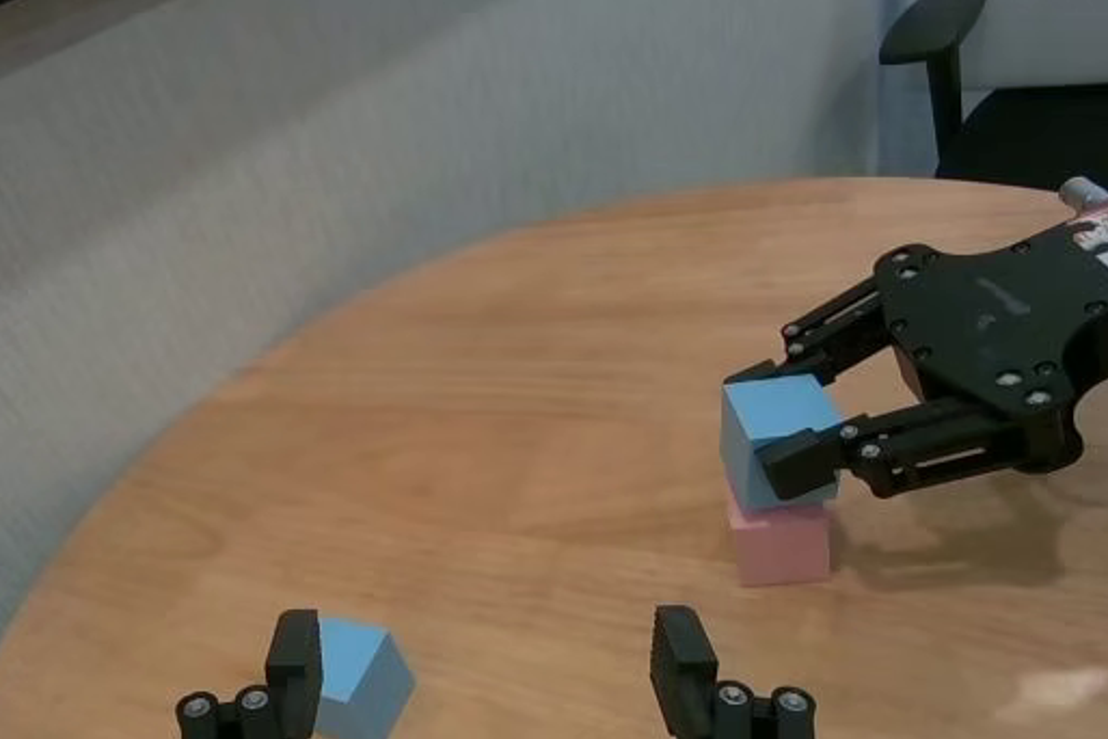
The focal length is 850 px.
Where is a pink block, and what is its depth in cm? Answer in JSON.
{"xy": [780, 543], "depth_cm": 28.1}
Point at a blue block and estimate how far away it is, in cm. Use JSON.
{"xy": [368, 683], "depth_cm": 28.4}
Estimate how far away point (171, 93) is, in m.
0.480
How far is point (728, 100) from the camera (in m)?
0.942
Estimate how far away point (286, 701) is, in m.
0.149
